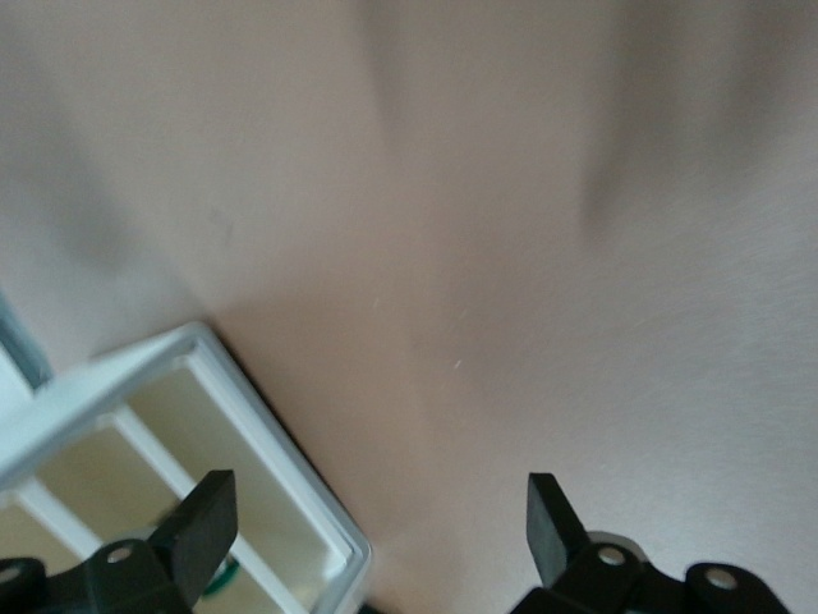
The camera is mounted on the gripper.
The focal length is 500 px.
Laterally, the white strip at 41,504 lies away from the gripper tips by 0.222 m left.
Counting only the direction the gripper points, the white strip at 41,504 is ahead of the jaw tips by 0.137 m.
